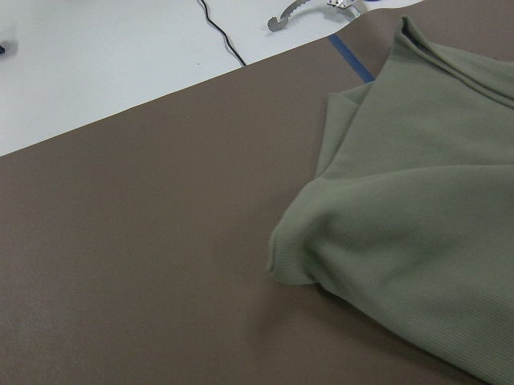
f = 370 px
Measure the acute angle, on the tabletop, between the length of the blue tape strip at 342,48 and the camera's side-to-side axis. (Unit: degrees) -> about 68°
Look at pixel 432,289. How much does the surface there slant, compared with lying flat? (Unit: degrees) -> about 1°
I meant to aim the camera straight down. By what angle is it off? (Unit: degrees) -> about 33°
